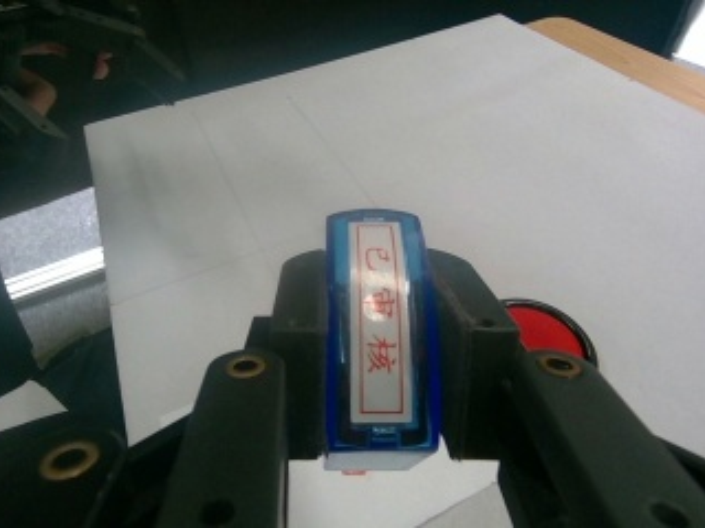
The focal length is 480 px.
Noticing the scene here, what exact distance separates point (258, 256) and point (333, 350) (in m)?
0.26

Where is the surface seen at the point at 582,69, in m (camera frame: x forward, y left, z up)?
(0.484, -0.228, 0.194)

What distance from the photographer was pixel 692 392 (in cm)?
25.0

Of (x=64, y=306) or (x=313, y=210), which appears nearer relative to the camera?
(x=313, y=210)

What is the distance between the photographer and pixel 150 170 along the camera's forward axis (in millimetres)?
410

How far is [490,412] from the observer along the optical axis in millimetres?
78

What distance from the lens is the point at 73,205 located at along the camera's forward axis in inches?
59.26

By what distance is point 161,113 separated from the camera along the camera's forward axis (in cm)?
47.5

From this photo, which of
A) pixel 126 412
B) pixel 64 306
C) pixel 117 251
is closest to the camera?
pixel 126 412

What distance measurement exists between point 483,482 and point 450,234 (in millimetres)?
168

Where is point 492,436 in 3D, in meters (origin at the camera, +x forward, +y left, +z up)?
(0.079, -0.023, -0.028)

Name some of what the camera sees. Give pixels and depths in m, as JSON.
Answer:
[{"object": "blue stamp", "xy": [377, 335], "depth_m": 0.087}]

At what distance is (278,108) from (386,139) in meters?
0.12

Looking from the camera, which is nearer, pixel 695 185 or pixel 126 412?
pixel 126 412

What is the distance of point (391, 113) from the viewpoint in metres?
0.45

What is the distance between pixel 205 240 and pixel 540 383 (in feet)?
1.02

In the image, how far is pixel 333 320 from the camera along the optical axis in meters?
0.09

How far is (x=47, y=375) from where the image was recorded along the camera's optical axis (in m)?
0.39
